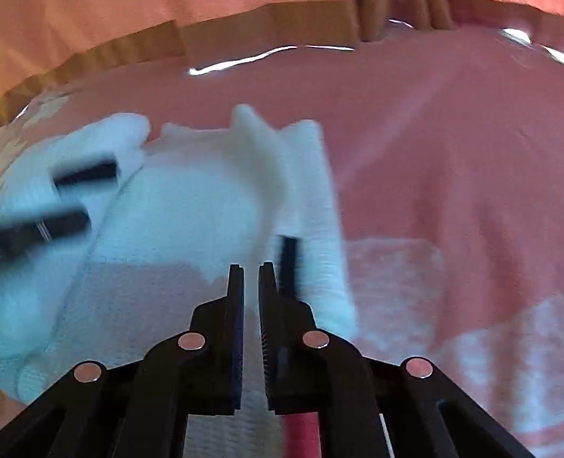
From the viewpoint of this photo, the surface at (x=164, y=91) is 43.9 centimetres away.
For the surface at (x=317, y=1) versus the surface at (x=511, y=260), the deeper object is the surface at (x=317, y=1).
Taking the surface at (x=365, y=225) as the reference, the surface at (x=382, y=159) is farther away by 3.9 centimetres.
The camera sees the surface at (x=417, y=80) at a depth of 35.3 centimetres.
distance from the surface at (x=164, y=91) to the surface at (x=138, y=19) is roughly 15.0 centimetres
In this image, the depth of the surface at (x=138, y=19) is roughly 42.7 centimetres.
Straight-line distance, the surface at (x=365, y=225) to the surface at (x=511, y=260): 11.9 centimetres.
